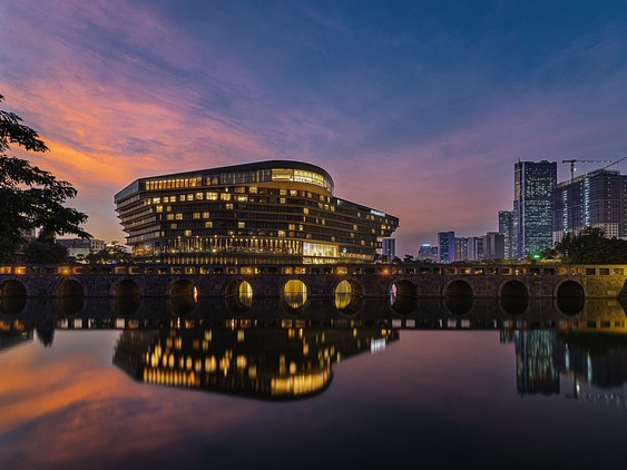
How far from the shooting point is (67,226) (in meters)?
17.5

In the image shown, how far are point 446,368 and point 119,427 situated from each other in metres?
23.9

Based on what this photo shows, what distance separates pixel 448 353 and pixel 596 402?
1318 cm

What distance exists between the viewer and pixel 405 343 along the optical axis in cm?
3996

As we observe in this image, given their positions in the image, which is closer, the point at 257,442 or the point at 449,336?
the point at 257,442

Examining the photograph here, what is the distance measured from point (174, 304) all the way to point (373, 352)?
47.4 metres

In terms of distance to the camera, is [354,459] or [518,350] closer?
[354,459]

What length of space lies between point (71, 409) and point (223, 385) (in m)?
8.73

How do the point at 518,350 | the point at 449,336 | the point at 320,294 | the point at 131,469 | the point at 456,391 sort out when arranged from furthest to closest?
the point at 320,294, the point at 449,336, the point at 518,350, the point at 456,391, the point at 131,469

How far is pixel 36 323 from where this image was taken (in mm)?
49918

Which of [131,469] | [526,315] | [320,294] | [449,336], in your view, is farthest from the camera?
[320,294]

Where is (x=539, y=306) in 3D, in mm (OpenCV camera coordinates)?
(40867, 13084, 68356)

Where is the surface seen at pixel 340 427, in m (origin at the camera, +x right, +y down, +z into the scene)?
(1.34, 9.78, 18.84)

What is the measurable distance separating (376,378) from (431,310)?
41.2 meters

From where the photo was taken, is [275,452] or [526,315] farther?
[526,315]

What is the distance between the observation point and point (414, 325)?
50774 mm

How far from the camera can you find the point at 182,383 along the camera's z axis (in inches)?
994

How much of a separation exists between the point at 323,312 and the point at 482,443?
4442cm

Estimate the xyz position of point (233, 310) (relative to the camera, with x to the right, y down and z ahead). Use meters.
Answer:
(-13.87, 13.01, 63.26)

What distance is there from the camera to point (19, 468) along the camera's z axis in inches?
570

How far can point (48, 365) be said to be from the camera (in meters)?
30.1

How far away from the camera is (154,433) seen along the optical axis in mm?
17607

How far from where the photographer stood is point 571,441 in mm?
17897
